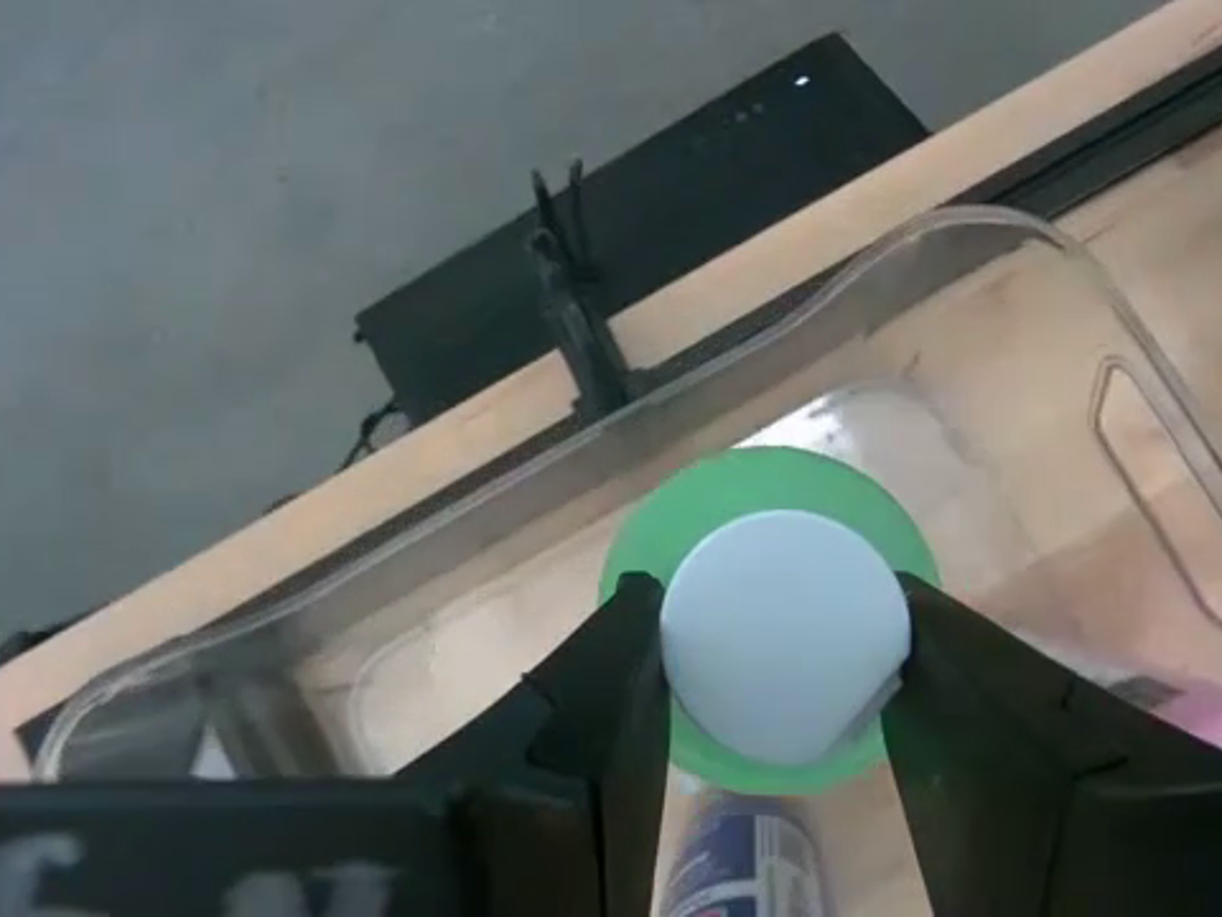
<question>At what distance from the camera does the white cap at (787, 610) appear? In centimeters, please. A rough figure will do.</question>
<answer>9 centimeters</answer>
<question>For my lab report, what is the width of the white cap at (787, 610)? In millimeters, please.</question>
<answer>27 millimeters</answer>
